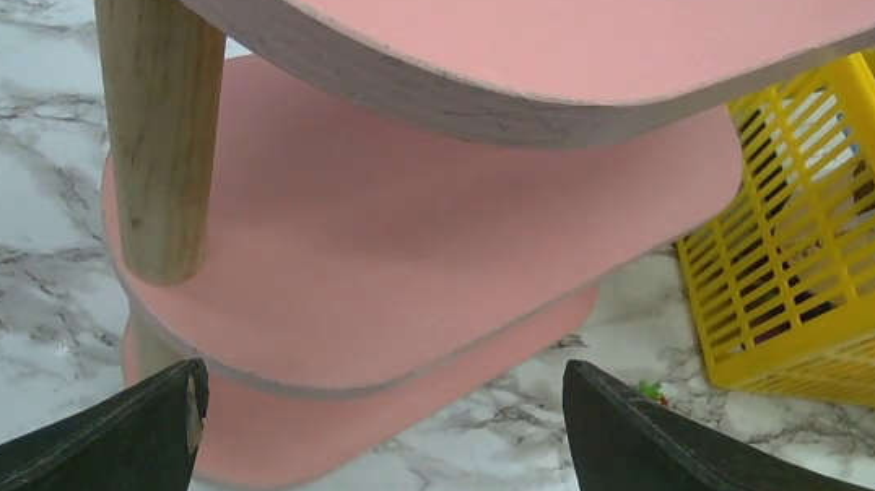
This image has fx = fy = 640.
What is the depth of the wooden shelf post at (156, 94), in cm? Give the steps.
Physical span ≈ 3.0 cm
Endpoints: (107, 99), (220, 88)
Apparent span = √((220 - 107)² + (99 - 88)²) = 114 px
Depth = focal length · physical span / apparent span = 640 · 3.0 / 114 = 16.8 cm
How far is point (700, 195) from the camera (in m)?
0.377
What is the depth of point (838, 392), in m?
0.563
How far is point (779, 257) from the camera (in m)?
0.495
